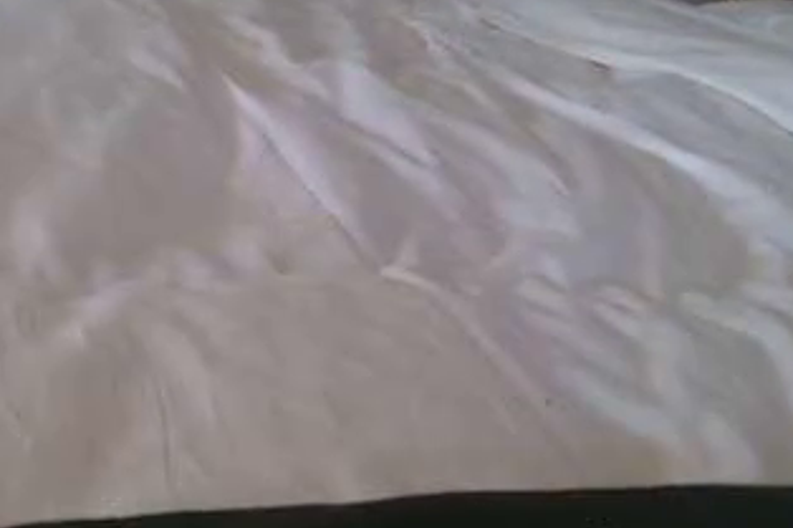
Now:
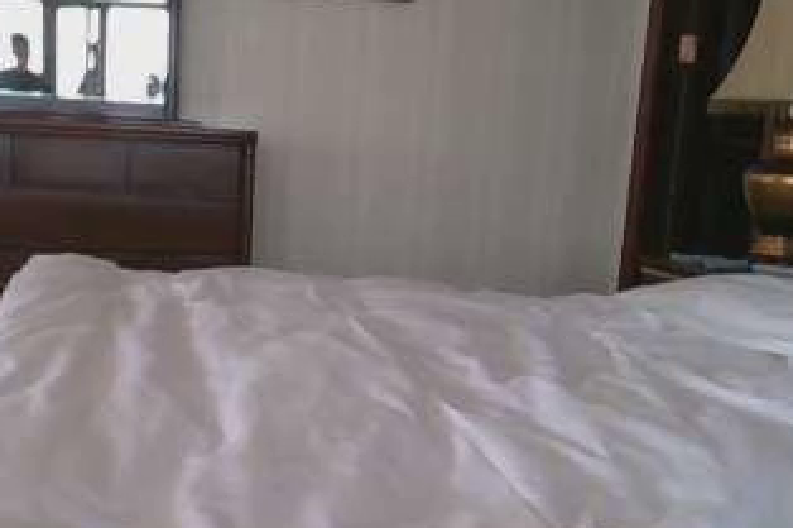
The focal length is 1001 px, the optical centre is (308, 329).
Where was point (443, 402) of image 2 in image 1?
[227, 80]
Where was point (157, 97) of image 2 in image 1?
out of view
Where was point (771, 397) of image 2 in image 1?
[608, 111]
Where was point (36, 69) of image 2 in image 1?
out of view
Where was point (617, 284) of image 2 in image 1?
out of view
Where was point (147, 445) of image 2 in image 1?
out of view
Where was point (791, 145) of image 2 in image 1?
out of view
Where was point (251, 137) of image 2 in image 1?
out of view
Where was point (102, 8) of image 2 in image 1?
out of view
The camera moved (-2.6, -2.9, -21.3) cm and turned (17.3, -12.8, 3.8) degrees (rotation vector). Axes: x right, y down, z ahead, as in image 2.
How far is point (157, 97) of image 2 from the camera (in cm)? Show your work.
Same point in image 1: out of view, so can't triangulate
Depth ≈ 354.1 cm
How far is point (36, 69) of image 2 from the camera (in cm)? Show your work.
Same point in image 1: out of view, so can't triangulate
Depth ≈ 345.6 cm
